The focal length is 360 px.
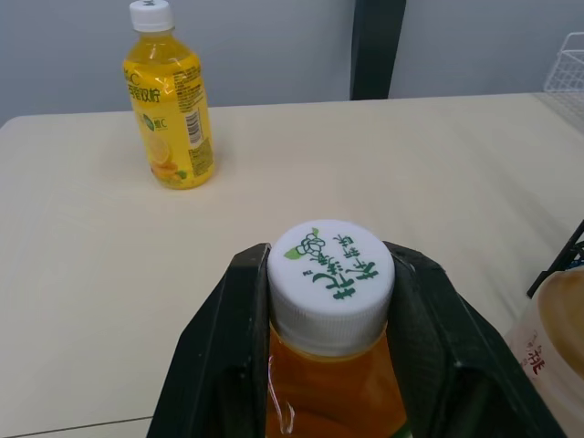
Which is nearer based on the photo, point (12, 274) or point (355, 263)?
point (355, 263)

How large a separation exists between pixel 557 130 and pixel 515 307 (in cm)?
31.7

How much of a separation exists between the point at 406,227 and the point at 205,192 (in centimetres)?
18.9

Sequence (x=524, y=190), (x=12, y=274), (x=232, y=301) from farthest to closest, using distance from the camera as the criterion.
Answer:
(x=524, y=190)
(x=12, y=274)
(x=232, y=301)

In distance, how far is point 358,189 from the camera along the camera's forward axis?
0.352m

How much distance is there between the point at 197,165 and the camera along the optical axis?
1.090 ft

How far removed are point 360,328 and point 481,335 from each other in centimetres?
2.4

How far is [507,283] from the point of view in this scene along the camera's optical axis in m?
0.267

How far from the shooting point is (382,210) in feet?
1.077

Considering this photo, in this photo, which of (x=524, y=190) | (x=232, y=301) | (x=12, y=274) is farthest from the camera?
(x=524, y=190)

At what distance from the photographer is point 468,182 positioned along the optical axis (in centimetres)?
36.4

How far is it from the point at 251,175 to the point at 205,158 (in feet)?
0.168

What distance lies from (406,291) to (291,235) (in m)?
0.032

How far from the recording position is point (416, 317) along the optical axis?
0.229ft

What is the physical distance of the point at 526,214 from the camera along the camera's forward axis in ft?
1.073

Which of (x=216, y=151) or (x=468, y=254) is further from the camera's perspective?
(x=216, y=151)

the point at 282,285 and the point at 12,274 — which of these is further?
the point at 12,274

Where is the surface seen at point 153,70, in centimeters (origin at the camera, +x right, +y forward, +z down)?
(-10.8, 27.4, -11.5)

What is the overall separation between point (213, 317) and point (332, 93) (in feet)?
2.192

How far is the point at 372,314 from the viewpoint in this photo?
7.6 cm

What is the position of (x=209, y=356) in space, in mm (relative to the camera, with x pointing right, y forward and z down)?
(-14, 61, 23)

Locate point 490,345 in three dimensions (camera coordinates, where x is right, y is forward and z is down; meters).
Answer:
(0.033, 0.060, 0.021)

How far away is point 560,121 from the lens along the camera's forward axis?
465mm
